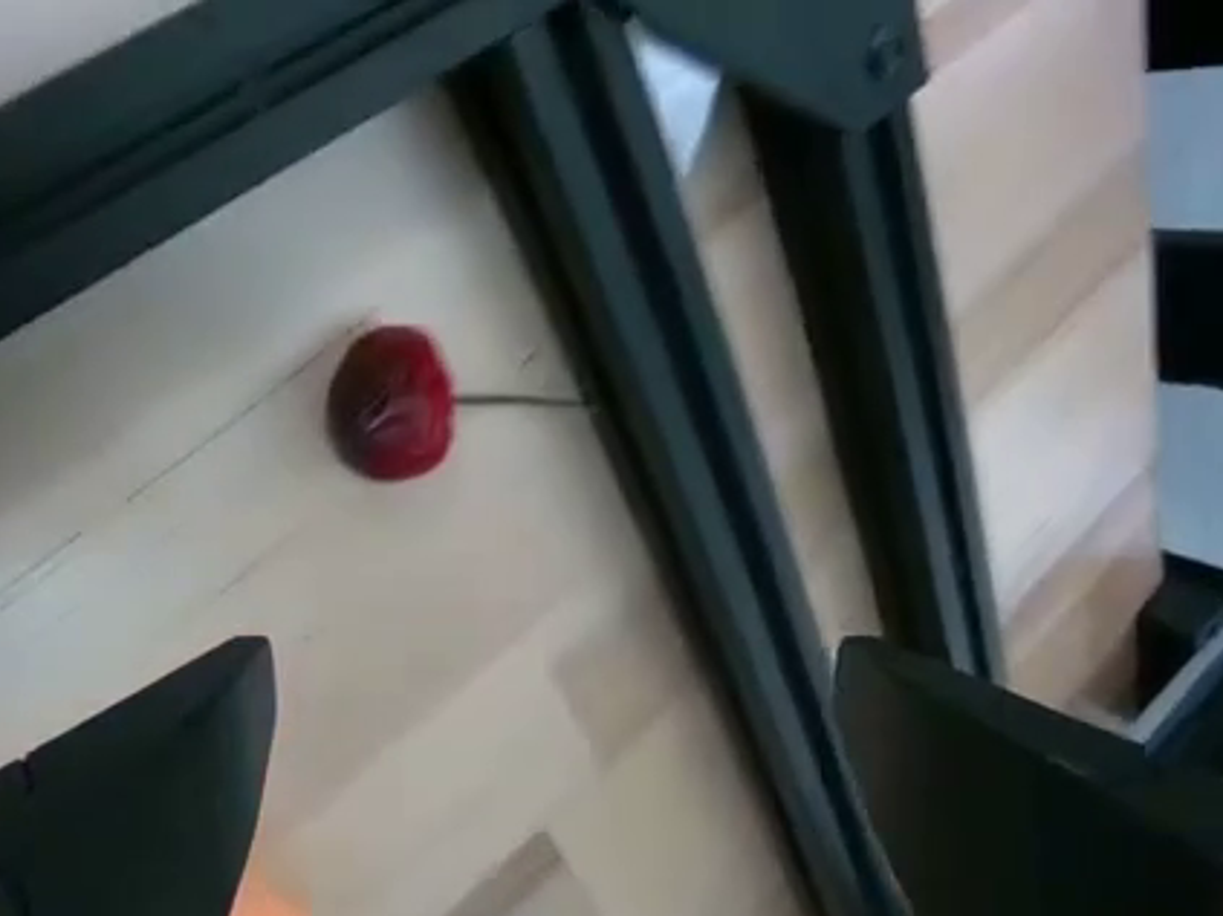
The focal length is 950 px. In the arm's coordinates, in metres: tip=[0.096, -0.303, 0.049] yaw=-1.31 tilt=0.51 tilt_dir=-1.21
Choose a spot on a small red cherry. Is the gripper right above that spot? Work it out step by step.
Small red cherry: at (391, 385)
Where the gripper would land: (388, 536)
Offset right in the picture ≈ -0.005 m
Offset up in the picture ≈ 0.027 m
Picture right, in the arm's axes = (cos(yaw), sin(yaw)) = (cos(-1.31), sin(-1.31)) = (0.258, -0.966)
Picture up, in the arm's axes = (-sin(yaw), cos(yaw)) = (0.966, 0.258)
Move = offset right × picture right + offset up × picture up = -0.005 × (0.258, -0.966) + 0.027 × (0.966, 0.258) = (0.025, 0.012) m
Target = tip + move = (0.096, -0.303) + (0.025, 0.012) = (0.121, -0.291) m
Distance to move = √(0.025² + 0.012²) = 0.028 m
Lined up (within 0.02 m)? 0.028 ≥ 0.02, so no
